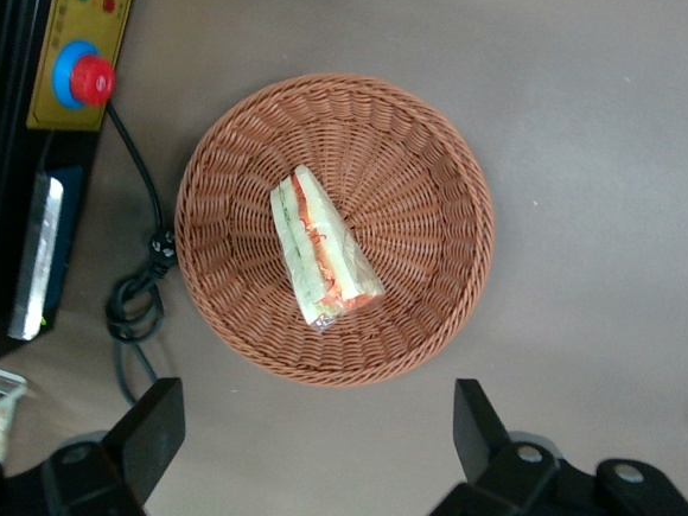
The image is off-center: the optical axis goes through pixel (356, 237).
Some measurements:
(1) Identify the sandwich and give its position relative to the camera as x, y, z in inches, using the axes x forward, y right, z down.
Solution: (14.8, -1.2, 0.5)
